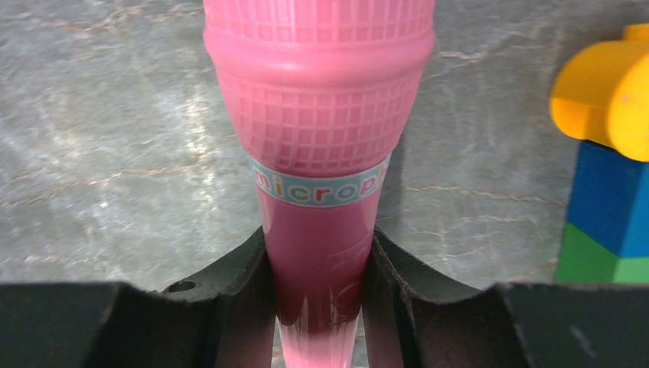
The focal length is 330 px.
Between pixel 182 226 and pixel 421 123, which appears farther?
pixel 182 226

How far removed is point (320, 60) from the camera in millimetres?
49

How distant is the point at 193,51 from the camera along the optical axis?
0.130 metres

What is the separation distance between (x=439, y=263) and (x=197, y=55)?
145 mm

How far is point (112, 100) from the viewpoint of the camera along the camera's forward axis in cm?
13.7

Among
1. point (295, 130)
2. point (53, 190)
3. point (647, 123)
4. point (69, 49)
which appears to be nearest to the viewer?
point (295, 130)

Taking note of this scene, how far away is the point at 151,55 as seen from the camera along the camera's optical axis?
130mm

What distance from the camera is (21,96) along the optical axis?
137 mm

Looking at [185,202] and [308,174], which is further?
[185,202]

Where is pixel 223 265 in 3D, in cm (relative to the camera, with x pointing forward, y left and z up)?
(9.0, 2.7, -2.2)

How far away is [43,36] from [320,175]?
13.8cm

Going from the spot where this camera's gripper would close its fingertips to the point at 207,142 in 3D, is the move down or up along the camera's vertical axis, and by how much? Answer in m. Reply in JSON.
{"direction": "up", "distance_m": 0.035}

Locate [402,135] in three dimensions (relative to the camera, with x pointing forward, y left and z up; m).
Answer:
(0.141, -0.034, 0.021)

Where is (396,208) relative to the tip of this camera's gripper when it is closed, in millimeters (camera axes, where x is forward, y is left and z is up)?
(5, -36, 6)

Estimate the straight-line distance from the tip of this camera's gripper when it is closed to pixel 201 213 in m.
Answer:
0.057

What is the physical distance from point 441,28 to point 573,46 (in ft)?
0.171

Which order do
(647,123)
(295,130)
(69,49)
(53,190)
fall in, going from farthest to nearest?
(53,190), (69,49), (647,123), (295,130)

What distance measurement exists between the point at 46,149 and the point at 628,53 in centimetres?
22.8

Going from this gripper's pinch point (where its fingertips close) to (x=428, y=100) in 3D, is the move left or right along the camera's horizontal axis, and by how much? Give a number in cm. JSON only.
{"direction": "right", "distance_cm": 4.5}

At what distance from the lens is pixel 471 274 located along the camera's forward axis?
16.8 cm

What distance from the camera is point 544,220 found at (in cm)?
15.6

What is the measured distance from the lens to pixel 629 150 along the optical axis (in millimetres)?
110

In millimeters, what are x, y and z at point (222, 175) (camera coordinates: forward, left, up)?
(149, 45, 4)

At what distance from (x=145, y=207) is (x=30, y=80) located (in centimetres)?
6.8

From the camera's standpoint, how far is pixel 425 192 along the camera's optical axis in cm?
15.1

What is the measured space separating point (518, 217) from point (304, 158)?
13.5cm

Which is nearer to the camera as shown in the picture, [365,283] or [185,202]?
[365,283]
